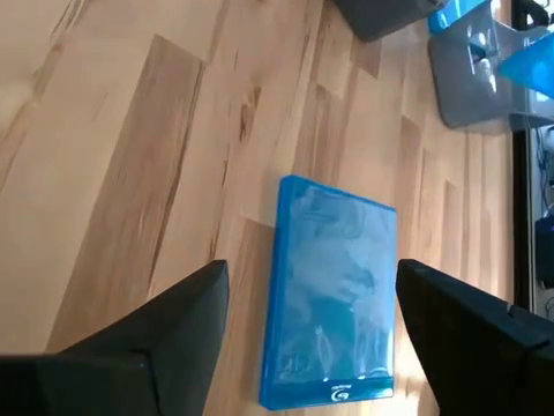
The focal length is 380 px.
Question: Need to know if the spot at pixel (x=25, y=139) is further from the camera than the spot at pixel (x=156, y=234). Answer yes or no.
Answer: no

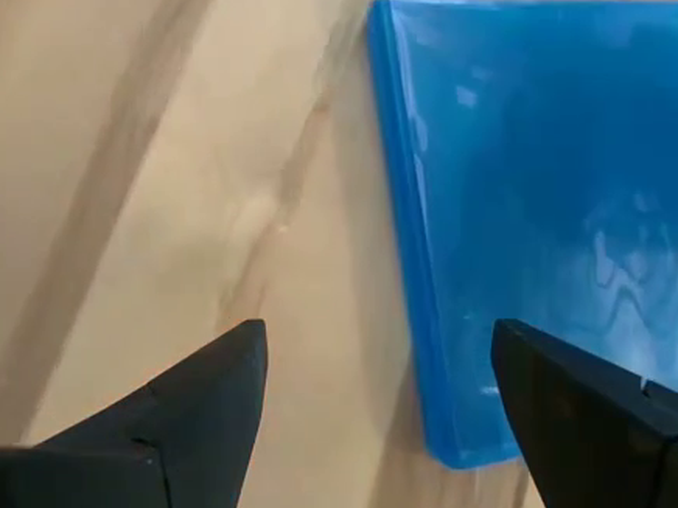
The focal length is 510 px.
Question: Need to know if the spot at pixel (x=465, y=33) is further from the camera than the spot at pixel (x=241, y=396). Answer yes or no.
Answer: yes

